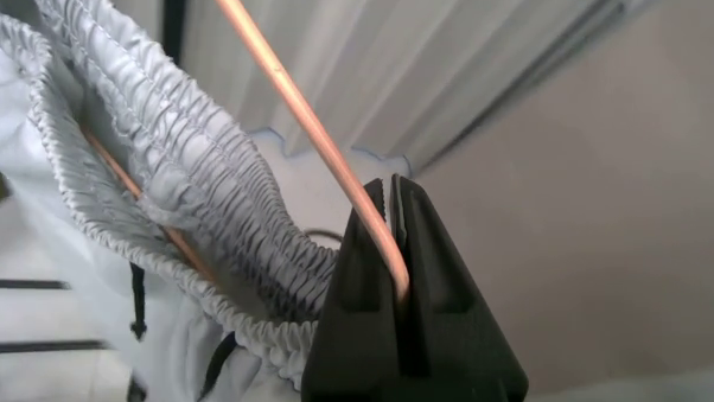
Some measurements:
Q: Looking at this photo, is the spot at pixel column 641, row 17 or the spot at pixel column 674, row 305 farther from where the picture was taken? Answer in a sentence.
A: The spot at pixel column 641, row 17 is more distant.
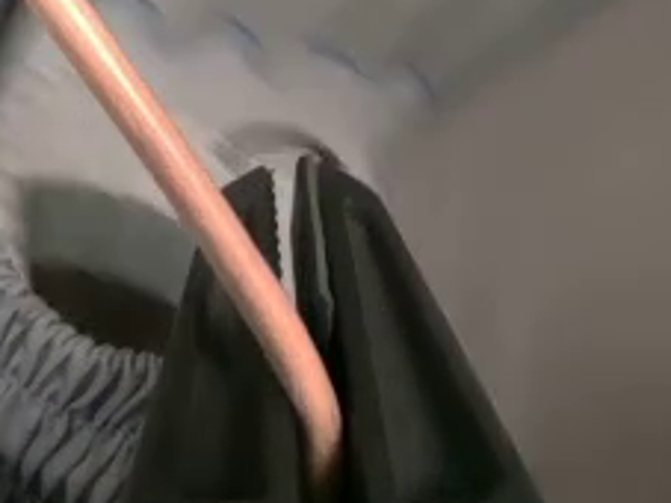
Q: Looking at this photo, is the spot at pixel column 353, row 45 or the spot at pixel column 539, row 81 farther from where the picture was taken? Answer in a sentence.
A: The spot at pixel column 353, row 45 is more distant.
